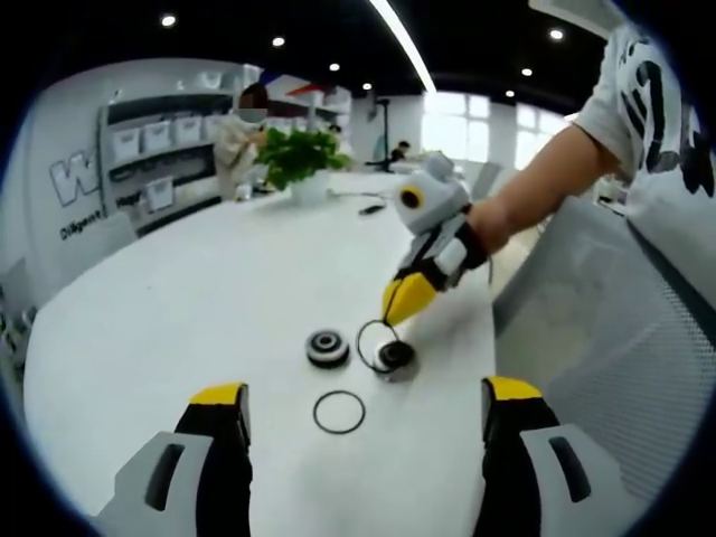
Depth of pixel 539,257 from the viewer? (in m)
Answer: 0.250 meters
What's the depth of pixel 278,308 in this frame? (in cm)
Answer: 30.7 centimeters
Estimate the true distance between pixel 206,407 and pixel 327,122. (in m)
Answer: 4.614 meters
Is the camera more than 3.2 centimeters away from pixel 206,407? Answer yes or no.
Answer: Yes
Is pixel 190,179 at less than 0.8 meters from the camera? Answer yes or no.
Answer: No
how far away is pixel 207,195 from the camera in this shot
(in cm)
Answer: 205.9 centimeters
